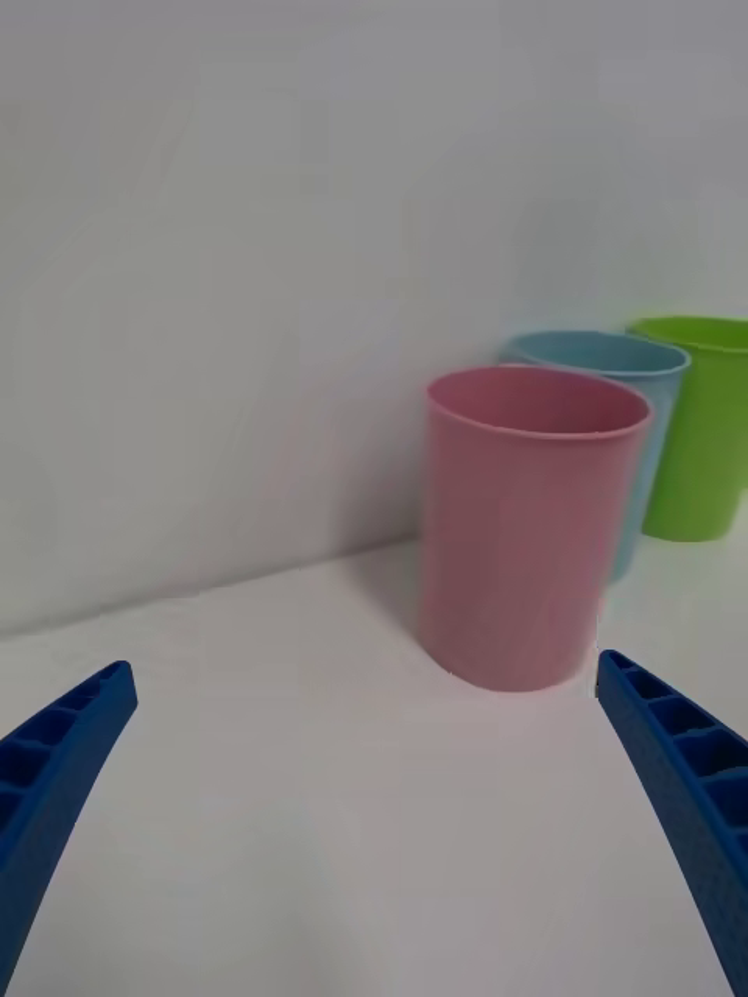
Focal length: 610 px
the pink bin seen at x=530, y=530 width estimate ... 5.7 in.
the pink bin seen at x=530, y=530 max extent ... 10.5 in.
